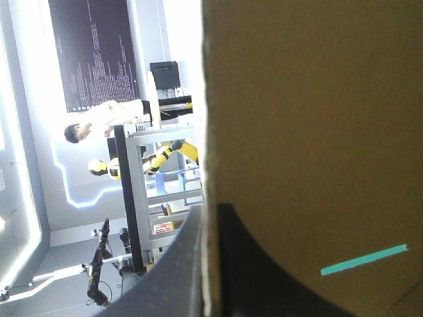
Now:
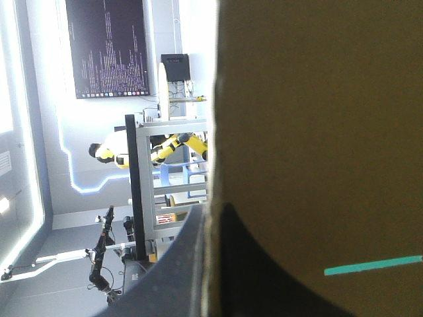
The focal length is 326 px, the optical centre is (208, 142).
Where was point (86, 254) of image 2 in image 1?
[83, 269]
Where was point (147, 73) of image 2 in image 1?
[137, 83]
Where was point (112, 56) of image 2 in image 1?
[100, 68]
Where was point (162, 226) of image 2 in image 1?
[159, 235]
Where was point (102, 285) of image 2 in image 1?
[101, 300]
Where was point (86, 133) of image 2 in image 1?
[79, 146]
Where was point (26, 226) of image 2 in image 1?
[22, 245]
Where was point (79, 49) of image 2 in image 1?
[67, 63]
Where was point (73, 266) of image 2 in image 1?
[73, 282]
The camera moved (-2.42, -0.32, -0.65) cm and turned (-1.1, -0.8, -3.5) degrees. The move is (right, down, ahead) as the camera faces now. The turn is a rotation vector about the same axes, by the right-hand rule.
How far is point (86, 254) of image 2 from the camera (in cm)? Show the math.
Match in image 1: (83, 269)
Lens distortion: small
Corrected for the turn = (83, 269) rotated by (1.1, 0.8, 3.5) degrees = (82, 254)
Disparity in x = 82 - 86 = -4 px, too small to triangulate
Estimated depth ≈ 215.4 cm
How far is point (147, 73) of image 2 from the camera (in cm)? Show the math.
Match in image 1: (137, 83)
Lens distortion: small
Corrected for the turn = (137, 83) rotated by (1.1, 0.8, 3.5) degrees = (145, 73)
Disparity in x = 145 - 147 = -2 px, too small to triangulate
Estimated depth ≈ 543.9 cm
